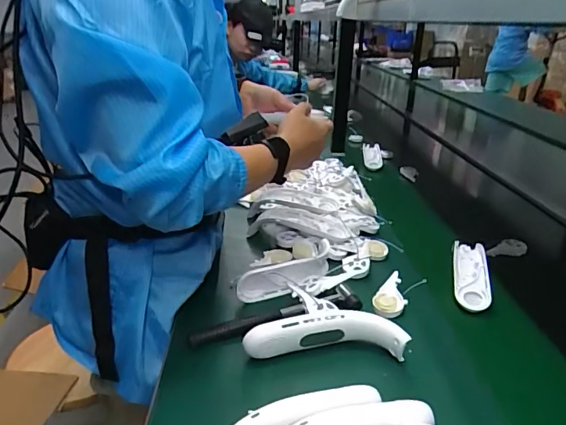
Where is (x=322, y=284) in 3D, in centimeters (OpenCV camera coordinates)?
(6.0, 11.0, 67.0)

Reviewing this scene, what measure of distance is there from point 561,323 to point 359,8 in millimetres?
1538

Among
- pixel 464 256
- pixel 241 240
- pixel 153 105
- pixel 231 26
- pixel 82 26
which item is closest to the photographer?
pixel 82 26

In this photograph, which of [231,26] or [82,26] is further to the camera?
[231,26]

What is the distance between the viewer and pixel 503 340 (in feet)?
2.058

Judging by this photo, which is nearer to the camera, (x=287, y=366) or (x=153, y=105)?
(x=153, y=105)

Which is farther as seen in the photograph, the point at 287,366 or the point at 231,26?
the point at 231,26

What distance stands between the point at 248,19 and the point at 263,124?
1081 mm

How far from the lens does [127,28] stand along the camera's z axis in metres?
0.402

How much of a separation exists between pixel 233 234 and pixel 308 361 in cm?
37.4

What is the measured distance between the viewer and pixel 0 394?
0.898m

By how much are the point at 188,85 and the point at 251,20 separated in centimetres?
120.5

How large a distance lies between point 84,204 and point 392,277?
46.1 cm

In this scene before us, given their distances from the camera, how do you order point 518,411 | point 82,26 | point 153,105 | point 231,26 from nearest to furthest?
point 82,26
point 153,105
point 518,411
point 231,26

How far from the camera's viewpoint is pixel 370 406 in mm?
421

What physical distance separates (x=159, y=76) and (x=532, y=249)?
181.3 cm

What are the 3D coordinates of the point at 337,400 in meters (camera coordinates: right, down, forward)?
(0.053, 0.183, 0.429)

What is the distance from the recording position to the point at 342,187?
3.293 feet

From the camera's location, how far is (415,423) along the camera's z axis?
407 mm

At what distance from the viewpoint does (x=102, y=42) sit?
38.4 centimetres

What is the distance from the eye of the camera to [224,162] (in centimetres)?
50.7

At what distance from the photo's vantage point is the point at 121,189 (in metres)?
0.443

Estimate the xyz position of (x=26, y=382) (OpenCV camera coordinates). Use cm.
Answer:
(-53.4, 35.4, 91.5)
